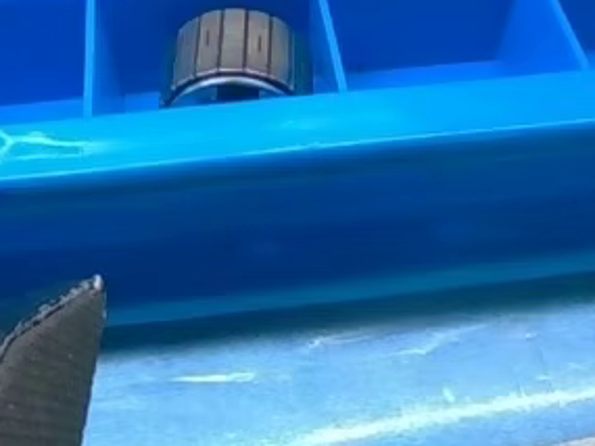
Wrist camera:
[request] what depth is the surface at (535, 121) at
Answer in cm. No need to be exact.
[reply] 14 centimeters
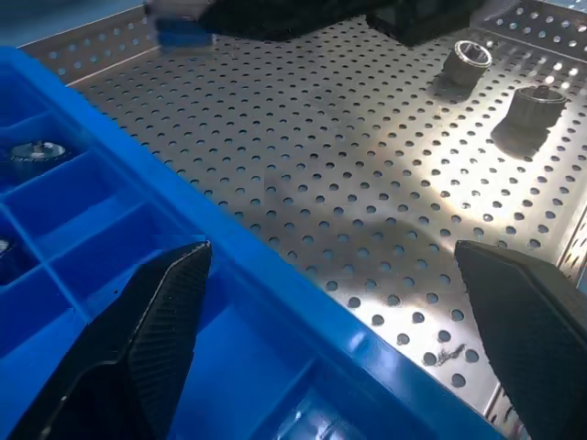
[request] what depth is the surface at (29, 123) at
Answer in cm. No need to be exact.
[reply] 21 centimeters
